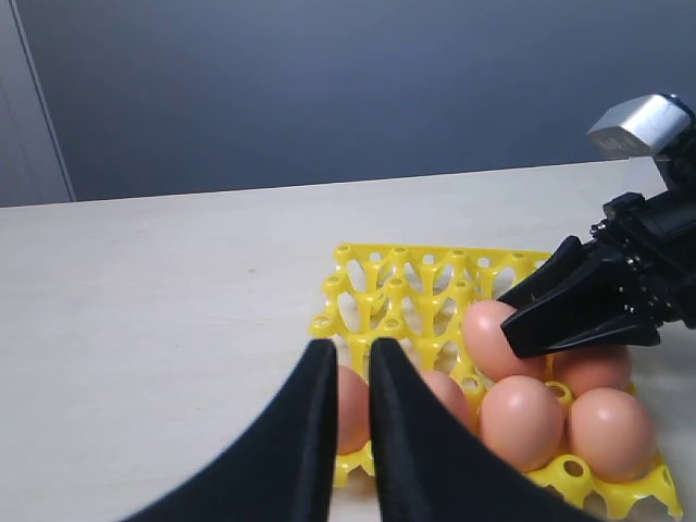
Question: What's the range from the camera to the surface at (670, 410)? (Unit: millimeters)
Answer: 369 millimeters.

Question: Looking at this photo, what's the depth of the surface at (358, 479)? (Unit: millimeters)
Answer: 317 millimeters.

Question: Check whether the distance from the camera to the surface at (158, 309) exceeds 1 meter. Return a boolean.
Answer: False

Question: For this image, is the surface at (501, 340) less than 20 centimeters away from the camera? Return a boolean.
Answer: False

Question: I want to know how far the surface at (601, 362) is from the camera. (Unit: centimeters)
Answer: 33.9 centimeters.

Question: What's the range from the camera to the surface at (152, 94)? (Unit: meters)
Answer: 0.935 meters.

